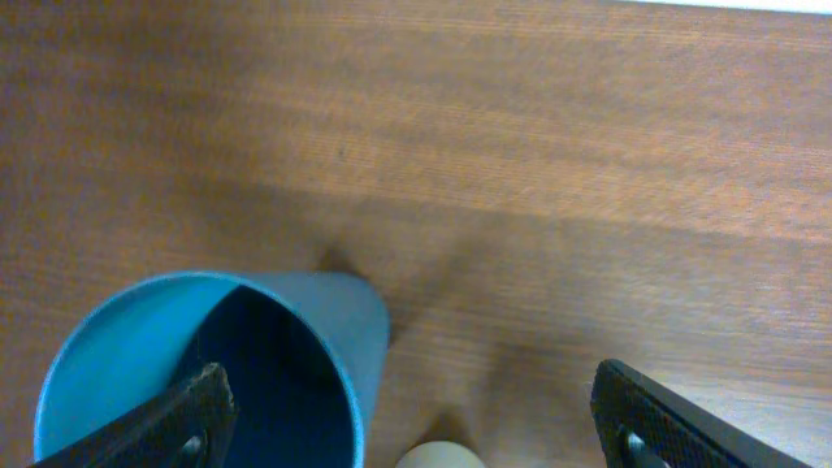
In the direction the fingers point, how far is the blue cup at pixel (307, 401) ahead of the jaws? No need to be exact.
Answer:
About 4 in along the axis.
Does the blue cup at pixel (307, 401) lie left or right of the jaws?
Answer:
Confirmed: left.
